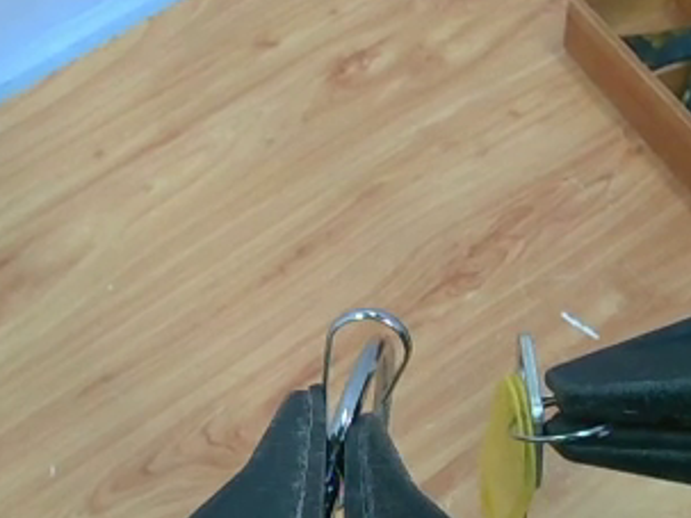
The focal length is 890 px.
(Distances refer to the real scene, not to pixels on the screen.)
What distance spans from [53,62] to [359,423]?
25.16 inches

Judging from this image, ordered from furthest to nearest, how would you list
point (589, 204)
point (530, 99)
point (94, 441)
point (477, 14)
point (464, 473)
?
point (477, 14)
point (530, 99)
point (589, 204)
point (94, 441)
point (464, 473)

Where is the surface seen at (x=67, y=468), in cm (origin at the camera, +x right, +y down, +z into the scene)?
(-16.4, 12.4, 51.8)

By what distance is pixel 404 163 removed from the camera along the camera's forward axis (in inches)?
23.85

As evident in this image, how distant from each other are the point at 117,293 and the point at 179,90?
0.571 feet

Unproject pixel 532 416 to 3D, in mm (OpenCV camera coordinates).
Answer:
(29, 25, 139)

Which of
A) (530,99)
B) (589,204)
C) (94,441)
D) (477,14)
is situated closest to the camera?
(94,441)

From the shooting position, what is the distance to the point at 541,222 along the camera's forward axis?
56.7cm

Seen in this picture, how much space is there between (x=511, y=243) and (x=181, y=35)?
313 mm

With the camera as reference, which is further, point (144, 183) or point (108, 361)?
point (144, 183)

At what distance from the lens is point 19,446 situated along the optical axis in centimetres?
52.9

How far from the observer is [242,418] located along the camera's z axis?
52.1 centimetres

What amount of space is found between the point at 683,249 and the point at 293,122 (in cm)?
27.6

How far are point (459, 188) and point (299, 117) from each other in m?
0.129

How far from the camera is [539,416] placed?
0.455 ft

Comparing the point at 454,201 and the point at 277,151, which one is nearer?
the point at 454,201

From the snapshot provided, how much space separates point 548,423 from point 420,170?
470mm

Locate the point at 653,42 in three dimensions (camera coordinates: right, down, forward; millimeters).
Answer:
(210, -147, 617)

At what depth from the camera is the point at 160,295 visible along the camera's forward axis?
0.574 metres

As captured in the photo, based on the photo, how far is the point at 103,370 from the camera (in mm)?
549

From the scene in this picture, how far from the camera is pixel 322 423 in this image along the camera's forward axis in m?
0.132

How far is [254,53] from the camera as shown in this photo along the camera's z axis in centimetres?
67.8

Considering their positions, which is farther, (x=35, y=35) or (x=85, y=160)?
(x=35, y=35)
